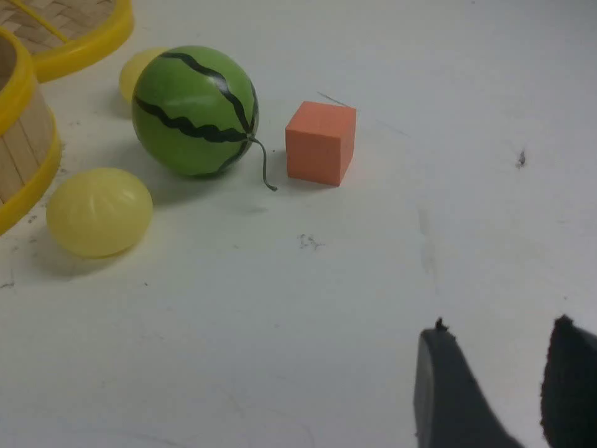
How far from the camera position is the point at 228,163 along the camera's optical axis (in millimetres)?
347

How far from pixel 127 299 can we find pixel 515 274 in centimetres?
20.1

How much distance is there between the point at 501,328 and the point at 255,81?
0.272 metres

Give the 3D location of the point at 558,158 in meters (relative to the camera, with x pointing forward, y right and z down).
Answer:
(0.356, 0.160, -0.040)

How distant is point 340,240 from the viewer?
316 millimetres

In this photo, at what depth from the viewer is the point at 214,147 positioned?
1.074ft

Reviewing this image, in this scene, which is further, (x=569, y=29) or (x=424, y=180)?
(x=569, y=29)

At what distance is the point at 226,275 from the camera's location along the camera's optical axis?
0.301 metres

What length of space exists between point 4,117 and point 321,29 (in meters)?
0.287

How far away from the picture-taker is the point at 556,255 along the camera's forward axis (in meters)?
0.300

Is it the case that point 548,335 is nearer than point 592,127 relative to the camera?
Yes

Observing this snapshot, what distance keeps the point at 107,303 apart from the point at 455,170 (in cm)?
22.0

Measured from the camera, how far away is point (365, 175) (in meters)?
0.356

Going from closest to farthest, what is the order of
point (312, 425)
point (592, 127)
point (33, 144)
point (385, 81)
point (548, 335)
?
point (312, 425) < point (548, 335) < point (33, 144) < point (592, 127) < point (385, 81)

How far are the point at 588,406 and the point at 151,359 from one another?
211 mm

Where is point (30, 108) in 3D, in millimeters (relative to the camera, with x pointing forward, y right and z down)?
(339, -162, -70)

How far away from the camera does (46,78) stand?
461 millimetres

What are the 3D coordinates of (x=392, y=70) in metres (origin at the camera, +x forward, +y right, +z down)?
(0.445, 0.073, -0.119)

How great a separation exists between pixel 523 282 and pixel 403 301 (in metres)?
0.061

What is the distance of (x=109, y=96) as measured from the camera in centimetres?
44.1

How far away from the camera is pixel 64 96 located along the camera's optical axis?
44.5 centimetres

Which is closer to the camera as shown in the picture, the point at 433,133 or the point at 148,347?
the point at 148,347

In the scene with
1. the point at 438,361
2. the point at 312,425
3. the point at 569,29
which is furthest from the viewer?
the point at 569,29
